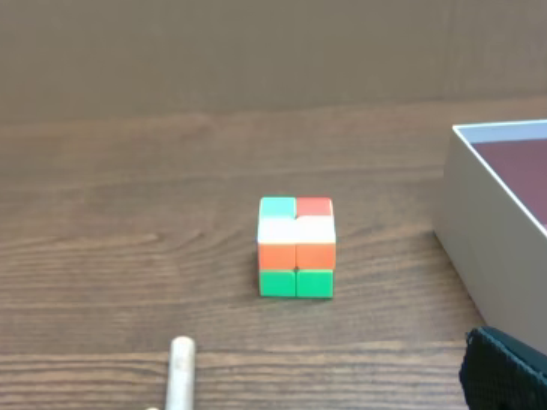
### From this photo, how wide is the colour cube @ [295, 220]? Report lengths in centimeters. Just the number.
4.8

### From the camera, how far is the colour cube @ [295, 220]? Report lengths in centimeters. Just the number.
32.2

